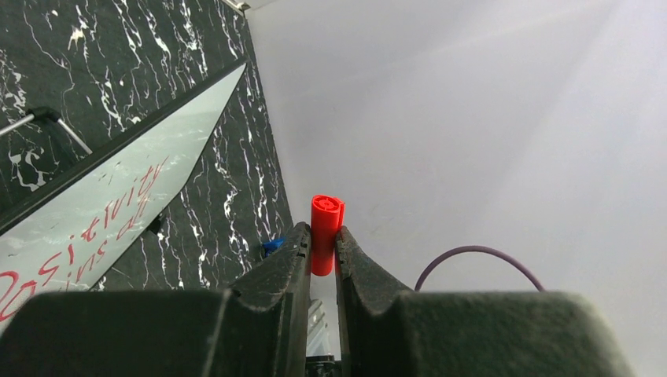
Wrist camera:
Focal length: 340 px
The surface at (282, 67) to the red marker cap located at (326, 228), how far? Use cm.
76.4 cm
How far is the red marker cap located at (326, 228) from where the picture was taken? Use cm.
13.7 cm
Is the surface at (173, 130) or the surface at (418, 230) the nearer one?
The surface at (173, 130)
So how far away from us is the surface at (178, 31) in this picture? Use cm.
55.4 cm
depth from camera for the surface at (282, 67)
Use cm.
82.4 cm
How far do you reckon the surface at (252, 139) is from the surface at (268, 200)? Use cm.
13.3 cm
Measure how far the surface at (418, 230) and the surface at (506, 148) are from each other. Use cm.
24.5 cm
